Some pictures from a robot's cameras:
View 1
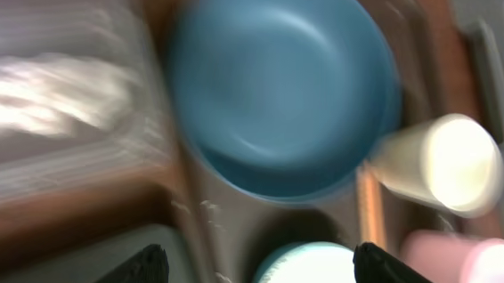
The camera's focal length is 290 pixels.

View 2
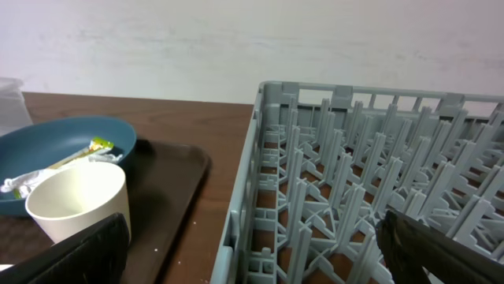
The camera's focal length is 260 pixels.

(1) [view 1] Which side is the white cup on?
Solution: Right.
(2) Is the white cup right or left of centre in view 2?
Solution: Left.
